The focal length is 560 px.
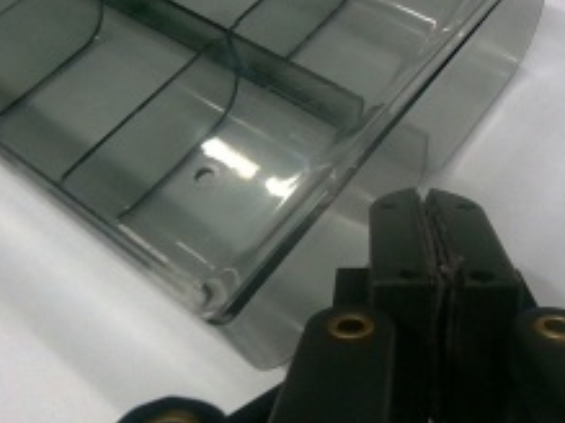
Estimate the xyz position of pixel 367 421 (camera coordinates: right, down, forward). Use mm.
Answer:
(9, 21, 55)

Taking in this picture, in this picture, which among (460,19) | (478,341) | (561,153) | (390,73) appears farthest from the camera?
(390,73)

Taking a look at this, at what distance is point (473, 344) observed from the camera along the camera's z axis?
0.074m

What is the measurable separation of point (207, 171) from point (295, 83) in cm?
3.5

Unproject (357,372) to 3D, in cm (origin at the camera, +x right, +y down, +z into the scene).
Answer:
(0.9, 1.8, 6.3)

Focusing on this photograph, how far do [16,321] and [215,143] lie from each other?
0.219 feet

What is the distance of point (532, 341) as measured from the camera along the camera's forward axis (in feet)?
0.211

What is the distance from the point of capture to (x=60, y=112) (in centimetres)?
17.9

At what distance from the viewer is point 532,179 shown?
0.141 metres

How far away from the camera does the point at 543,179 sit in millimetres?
141

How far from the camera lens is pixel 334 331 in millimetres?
71

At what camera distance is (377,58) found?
0.558ft

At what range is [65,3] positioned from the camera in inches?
7.63

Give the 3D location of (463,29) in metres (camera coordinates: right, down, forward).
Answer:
(0.036, -0.037, 0.109)

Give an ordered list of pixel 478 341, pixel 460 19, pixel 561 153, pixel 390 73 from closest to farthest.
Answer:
pixel 478 341 → pixel 460 19 → pixel 561 153 → pixel 390 73

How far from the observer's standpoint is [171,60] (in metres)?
0.181

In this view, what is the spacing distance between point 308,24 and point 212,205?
70 millimetres

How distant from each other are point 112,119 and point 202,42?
0.036 m

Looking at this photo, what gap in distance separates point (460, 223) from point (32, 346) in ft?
0.355

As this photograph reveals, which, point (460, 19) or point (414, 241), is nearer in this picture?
point (414, 241)

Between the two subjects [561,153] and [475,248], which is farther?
[561,153]

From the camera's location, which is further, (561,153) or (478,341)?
(561,153)
